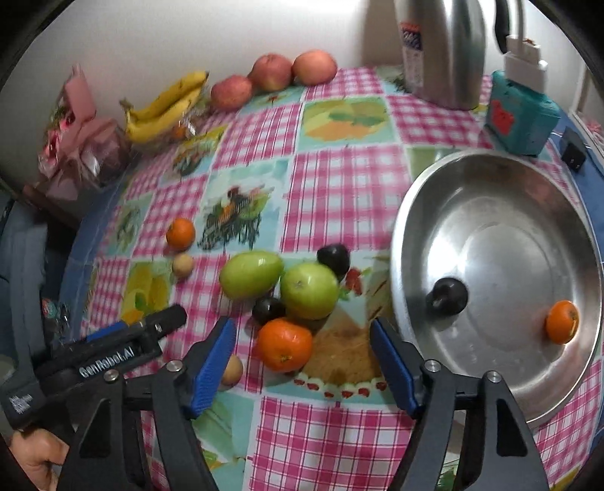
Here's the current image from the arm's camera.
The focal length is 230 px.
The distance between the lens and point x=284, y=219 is 22 cm.
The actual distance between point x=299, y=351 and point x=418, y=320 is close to 8 cm.
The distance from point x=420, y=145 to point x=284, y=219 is 17 cm.
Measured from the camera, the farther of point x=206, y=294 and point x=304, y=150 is point x=304, y=150.
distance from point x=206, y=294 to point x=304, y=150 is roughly 19 cm
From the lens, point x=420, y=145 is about 20 cm away.
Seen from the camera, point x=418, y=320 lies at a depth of 14 cm.
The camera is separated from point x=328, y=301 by 14 cm.
